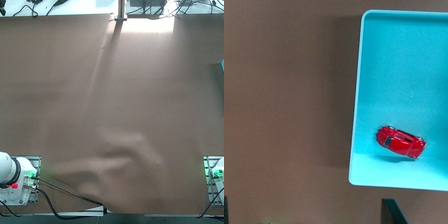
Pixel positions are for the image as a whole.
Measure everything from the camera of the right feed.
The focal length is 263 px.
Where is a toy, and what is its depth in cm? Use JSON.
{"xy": [400, 142], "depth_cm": 50.3}
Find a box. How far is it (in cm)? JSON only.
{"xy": [423, 68], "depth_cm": 48.6}
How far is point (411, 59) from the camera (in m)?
0.48
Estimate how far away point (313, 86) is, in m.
0.50
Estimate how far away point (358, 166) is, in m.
0.50
